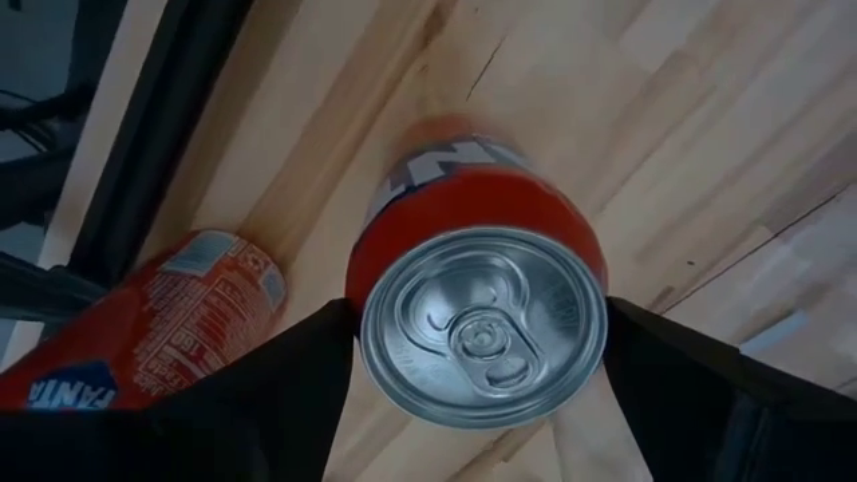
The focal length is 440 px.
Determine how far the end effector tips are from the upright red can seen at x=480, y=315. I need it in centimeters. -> Around 1.2cm.
